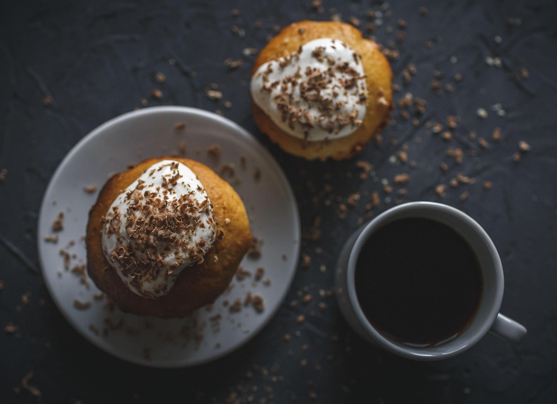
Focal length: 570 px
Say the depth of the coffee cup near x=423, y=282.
29.7 centimeters.
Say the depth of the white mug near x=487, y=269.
28.8 centimeters.
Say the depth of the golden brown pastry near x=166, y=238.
27.3 centimeters.
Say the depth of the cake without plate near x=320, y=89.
30.9 centimeters.
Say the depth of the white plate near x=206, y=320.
33.0 centimeters.
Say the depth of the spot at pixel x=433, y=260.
29.8 centimeters.
